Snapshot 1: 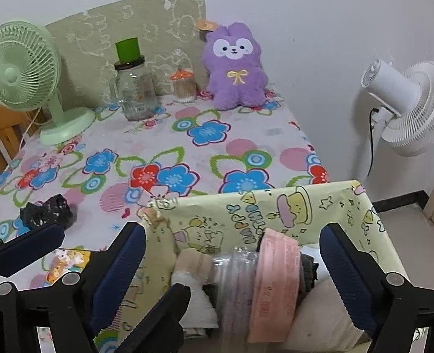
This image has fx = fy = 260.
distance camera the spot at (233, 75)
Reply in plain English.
It's 52.1 centimetres away.

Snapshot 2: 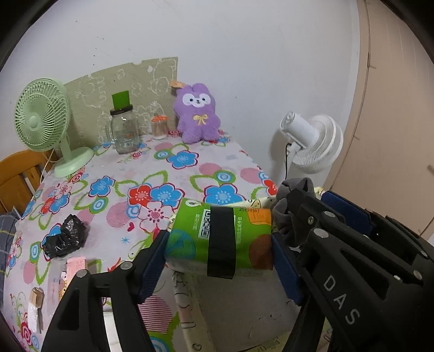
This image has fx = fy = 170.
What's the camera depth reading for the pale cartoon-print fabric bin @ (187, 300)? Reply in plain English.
Depth: 9.3 centimetres.

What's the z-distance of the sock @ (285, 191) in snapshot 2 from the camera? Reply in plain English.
Estimated at 12.8 centimetres.

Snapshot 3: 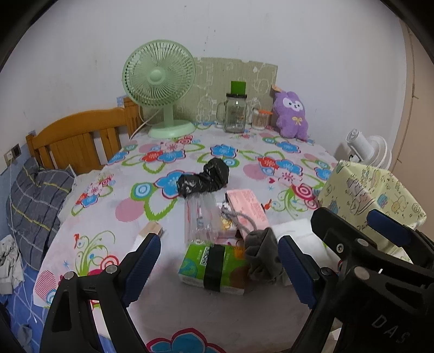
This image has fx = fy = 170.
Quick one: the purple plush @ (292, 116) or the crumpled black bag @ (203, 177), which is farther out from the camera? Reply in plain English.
The farther one is the purple plush.

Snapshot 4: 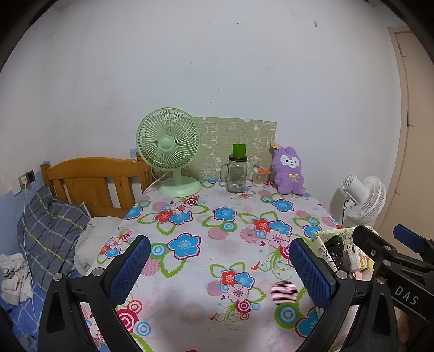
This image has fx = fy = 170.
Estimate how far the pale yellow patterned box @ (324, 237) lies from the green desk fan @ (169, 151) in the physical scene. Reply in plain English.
I get 47.6 centimetres.

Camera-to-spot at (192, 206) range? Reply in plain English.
Roughly 55.7 centimetres.

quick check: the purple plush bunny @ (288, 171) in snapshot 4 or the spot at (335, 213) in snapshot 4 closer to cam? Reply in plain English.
The purple plush bunny @ (288, 171) in snapshot 4.

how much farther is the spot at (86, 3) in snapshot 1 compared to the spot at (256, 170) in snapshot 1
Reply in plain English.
by 10.4 centimetres

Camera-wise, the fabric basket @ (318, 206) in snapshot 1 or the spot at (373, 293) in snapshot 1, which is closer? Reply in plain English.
The spot at (373, 293) in snapshot 1 is the nearer one.

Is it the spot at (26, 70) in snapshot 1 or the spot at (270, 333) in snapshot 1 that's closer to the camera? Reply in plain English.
I'd say the spot at (270, 333) in snapshot 1.

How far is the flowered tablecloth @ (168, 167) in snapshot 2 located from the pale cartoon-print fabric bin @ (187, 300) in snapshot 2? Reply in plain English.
Around 33.2 centimetres.

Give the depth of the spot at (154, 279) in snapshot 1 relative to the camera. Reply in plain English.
19.0 centimetres.

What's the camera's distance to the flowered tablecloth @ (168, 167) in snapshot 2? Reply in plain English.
That's 38.4 centimetres.

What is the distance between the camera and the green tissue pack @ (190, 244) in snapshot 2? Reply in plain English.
That's 10.2 centimetres.

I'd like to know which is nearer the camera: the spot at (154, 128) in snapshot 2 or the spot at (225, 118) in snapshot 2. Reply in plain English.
It looks like the spot at (154, 128) in snapshot 2 is nearer.

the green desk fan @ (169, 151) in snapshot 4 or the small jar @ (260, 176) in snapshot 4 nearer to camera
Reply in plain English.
The green desk fan.

